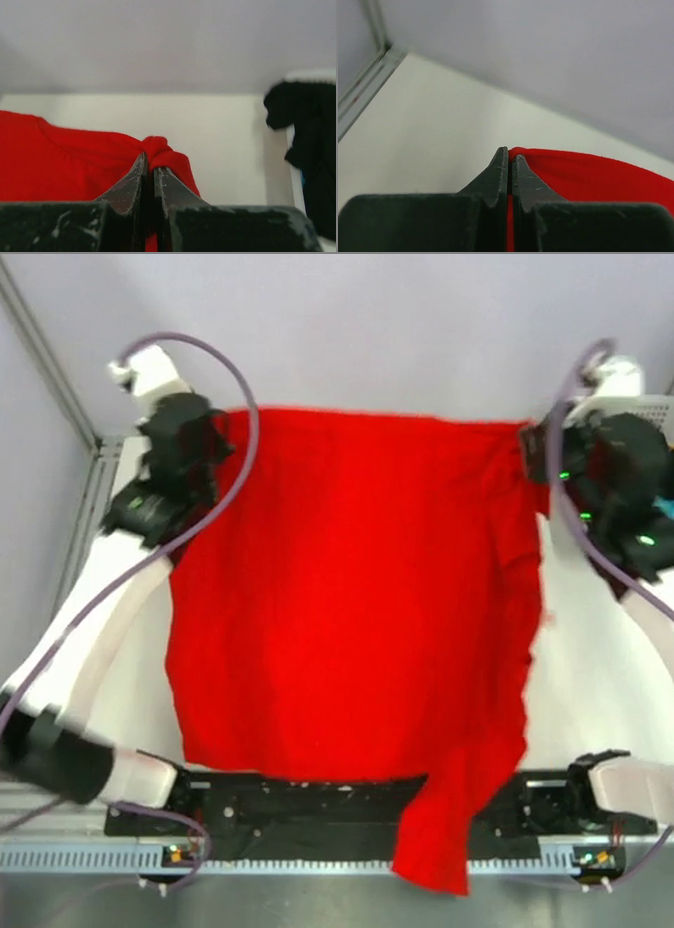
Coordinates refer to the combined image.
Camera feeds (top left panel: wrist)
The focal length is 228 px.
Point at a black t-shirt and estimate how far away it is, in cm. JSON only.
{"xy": [326, 152], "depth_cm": 32.8}
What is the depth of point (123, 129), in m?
0.614
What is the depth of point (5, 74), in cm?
74.0
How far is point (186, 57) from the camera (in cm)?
54.9
